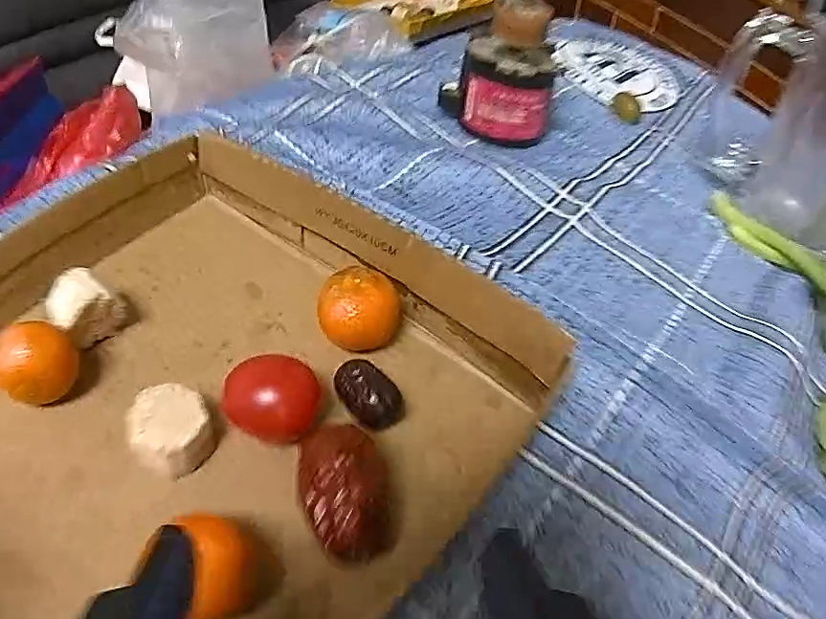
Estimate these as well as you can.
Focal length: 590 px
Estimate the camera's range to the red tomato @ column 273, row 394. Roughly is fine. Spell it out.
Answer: seven inches
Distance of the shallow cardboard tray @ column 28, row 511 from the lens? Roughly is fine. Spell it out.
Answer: seven inches
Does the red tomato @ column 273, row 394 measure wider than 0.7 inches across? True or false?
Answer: true
